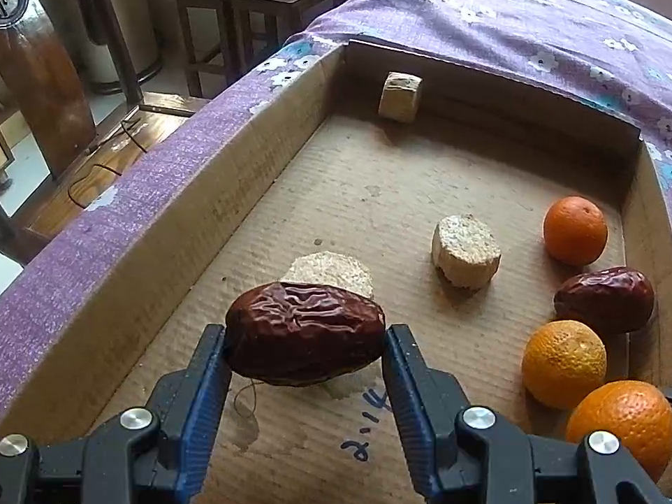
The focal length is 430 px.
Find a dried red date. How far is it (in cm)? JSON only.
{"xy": [306, 343], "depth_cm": 10.3}
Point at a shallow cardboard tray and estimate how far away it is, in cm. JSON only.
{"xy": [142, 256], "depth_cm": 14.9}
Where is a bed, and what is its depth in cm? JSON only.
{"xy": [554, 32], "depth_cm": 37.9}
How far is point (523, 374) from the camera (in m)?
0.136
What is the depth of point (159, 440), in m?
0.074
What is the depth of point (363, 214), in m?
0.204
